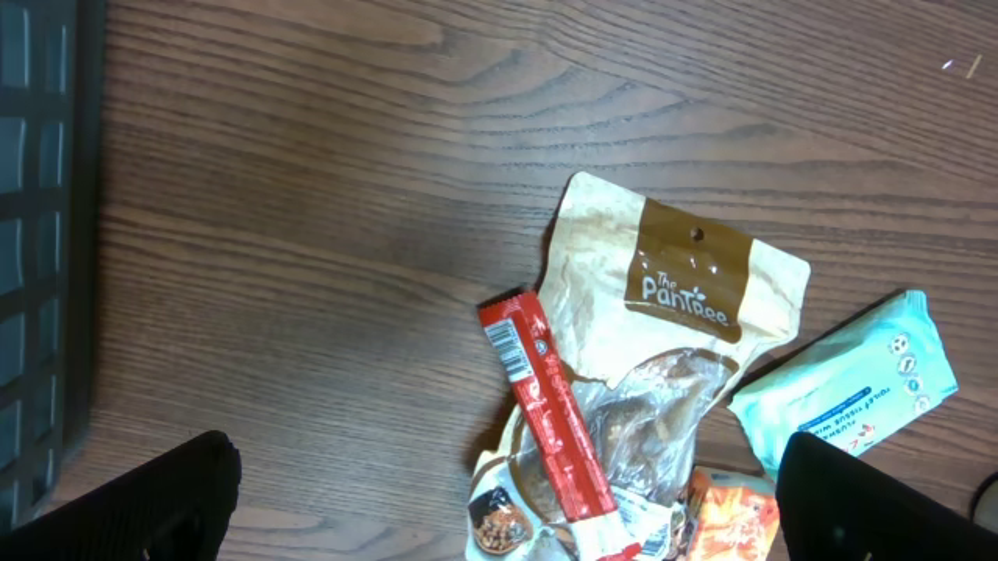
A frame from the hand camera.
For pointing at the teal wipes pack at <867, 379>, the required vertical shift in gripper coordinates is down.
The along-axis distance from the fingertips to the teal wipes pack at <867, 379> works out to 16.8 centimetres.
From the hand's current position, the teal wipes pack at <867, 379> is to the right.
